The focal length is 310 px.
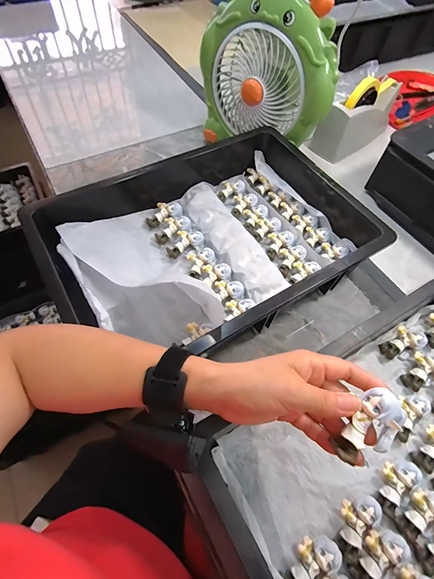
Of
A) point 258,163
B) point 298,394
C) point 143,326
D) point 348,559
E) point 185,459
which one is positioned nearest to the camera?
point 298,394

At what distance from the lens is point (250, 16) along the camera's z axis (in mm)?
451

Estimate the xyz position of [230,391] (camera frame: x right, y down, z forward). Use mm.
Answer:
(10, 79, 240)

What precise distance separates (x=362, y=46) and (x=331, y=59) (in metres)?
0.46

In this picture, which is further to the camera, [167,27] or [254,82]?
[167,27]

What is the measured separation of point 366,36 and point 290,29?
0.48m

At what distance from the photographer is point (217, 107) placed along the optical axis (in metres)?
0.58

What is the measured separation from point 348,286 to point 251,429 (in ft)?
0.90

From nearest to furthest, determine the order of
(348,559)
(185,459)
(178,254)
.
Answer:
(185,459)
(348,559)
(178,254)

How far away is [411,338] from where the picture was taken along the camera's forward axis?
0.43 m

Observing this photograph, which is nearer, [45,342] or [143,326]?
[45,342]

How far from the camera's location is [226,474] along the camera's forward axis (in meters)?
0.34

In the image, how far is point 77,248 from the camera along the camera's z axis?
17.61 inches

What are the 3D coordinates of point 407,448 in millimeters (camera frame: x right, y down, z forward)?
(230, 193, 375)

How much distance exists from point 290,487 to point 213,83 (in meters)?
0.63

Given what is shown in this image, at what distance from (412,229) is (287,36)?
0.37 meters

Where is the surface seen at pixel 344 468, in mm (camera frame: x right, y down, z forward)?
(148, 209, 360)

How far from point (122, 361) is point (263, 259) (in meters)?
0.27

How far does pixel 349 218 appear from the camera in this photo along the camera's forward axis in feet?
1.80

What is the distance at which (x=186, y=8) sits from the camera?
3.429 feet

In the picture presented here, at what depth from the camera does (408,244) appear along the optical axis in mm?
550

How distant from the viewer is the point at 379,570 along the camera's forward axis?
0.992 ft
